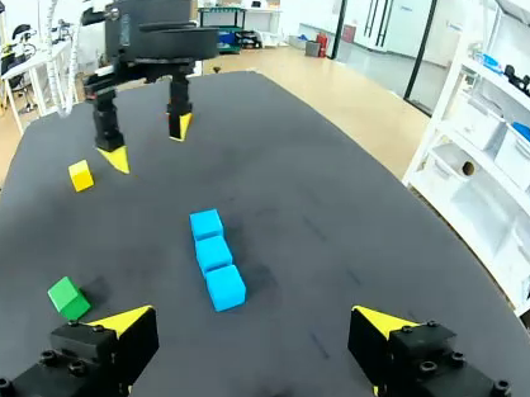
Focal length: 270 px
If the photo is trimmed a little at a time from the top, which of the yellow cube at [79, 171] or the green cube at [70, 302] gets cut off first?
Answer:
the yellow cube
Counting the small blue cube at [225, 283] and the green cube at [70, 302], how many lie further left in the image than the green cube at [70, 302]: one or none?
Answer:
none
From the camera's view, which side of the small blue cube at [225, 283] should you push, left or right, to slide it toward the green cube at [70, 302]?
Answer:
right
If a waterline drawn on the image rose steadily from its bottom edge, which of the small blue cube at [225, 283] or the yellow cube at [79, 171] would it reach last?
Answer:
the yellow cube
